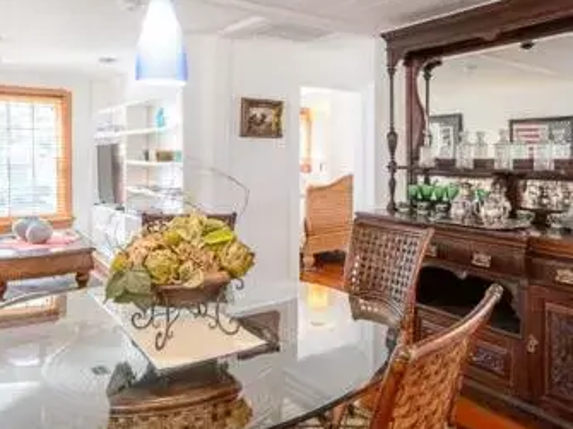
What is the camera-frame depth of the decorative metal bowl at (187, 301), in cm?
165.1
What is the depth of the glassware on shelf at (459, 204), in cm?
318.0
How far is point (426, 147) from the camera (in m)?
3.631
